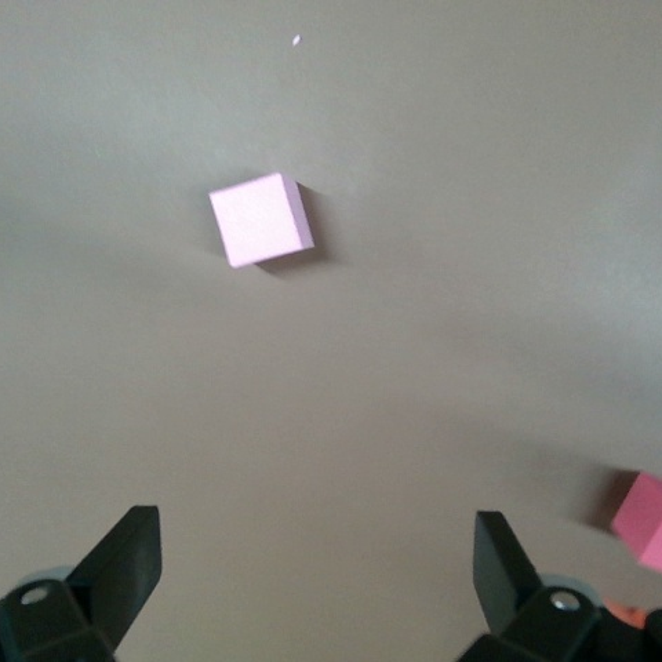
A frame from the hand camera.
How far ahead of the fingertips, along the gripper's axis, is the pink block at (259, 213)?
Answer: 266 millimeters
Which way is the pink block at (259, 213) from the gripper, left or right?
Answer: left
Self-check: in my camera frame, up or down to aim at the pink block at (259, 213)?
Answer: up
